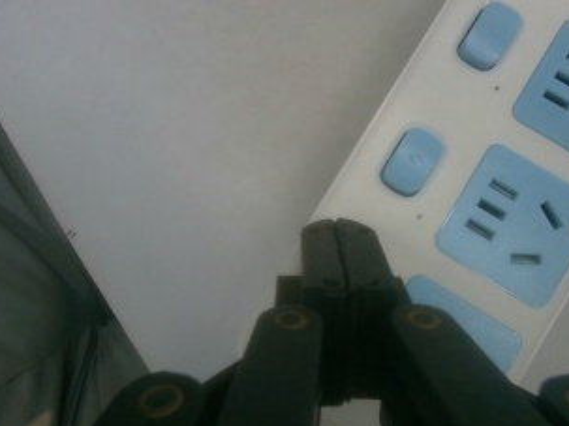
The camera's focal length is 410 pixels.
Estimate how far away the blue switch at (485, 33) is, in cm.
11.4
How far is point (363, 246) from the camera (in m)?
0.085
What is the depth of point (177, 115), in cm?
14.5
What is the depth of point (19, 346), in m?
0.191
